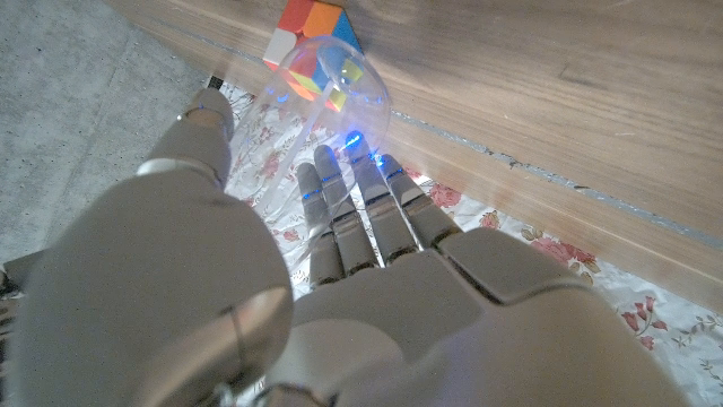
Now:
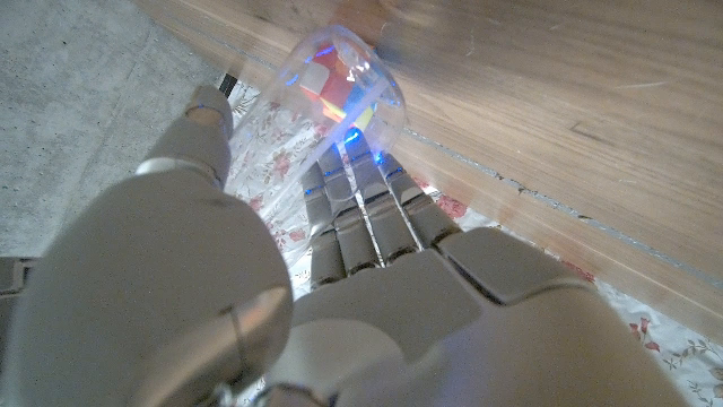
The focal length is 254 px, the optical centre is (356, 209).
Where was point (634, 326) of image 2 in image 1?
[639, 305]
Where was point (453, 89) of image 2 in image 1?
[430, 49]
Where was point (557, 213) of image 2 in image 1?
[552, 186]
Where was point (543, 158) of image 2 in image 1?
[533, 121]
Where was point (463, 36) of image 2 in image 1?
out of view
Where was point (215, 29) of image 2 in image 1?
[189, 22]
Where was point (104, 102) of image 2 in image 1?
[85, 109]
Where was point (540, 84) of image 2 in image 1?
[521, 21]
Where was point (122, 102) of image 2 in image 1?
[104, 109]
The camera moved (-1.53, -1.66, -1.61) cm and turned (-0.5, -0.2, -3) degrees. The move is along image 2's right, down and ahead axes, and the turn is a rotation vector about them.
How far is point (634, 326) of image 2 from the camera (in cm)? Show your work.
Same point in image 1: (639, 305)
Lens distortion: small, but non-square pixels can throw off triangulation
Depth by eye ≈ 43.0 cm
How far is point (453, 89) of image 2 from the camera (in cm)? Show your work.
Same point in image 1: (430, 49)
Lens distortion: small, but non-square pixels can throw off triangulation
Depth by eye ≈ 18.1 cm
